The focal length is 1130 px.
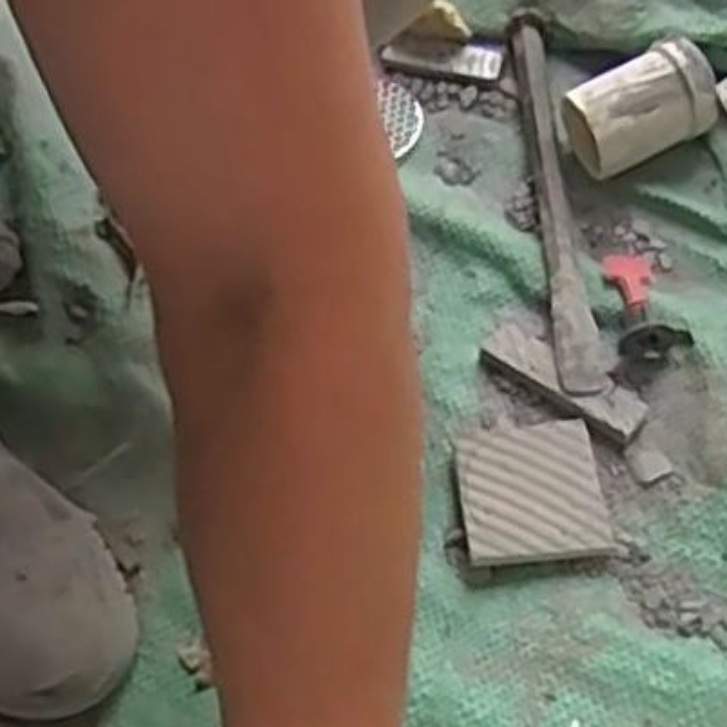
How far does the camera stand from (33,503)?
1.792 feet

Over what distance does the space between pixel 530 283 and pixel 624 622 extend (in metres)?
0.193

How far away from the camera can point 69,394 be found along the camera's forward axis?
610 millimetres

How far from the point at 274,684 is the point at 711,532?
0.251 meters

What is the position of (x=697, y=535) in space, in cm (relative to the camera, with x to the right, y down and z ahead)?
(16.4, 8.4, 53.4)

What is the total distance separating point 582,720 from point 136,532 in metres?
0.237

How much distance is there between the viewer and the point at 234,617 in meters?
0.384

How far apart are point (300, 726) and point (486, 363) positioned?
0.257m

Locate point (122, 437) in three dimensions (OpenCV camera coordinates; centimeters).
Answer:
(-11.9, 3.9, 59.4)

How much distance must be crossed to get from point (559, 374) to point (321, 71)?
0.305m

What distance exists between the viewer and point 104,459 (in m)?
0.592

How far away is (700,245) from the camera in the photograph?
61.2 cm

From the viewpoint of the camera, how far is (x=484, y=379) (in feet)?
1.940

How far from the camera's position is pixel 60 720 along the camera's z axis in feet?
1.744

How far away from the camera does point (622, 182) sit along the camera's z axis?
0.645 m

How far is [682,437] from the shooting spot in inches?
22.03

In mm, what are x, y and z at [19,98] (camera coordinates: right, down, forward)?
(-193, -148, 707)
